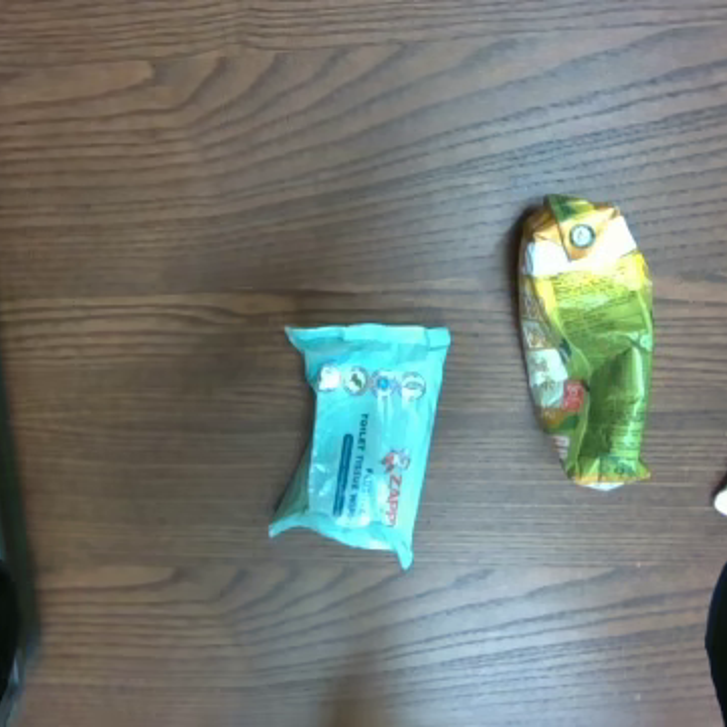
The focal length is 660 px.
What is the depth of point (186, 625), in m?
0.401
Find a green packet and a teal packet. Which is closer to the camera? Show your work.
Green packet: pixel (584, 273), depth ≈ 29.2 cm
Teal packet: pixel (374, 364), depth ≈ 34.1 cm
Depths: 29.2 < 34.1
Closer to the camera: green packet
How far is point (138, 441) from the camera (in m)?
0.382
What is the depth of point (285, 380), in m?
0.368
